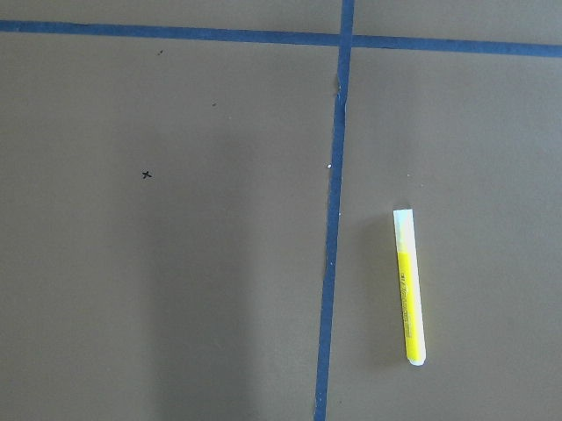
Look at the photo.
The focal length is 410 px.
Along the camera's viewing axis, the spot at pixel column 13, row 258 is 36 centimetres out.
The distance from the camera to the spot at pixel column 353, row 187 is 35 centimetres.
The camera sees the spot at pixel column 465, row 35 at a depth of 34 centimetres.
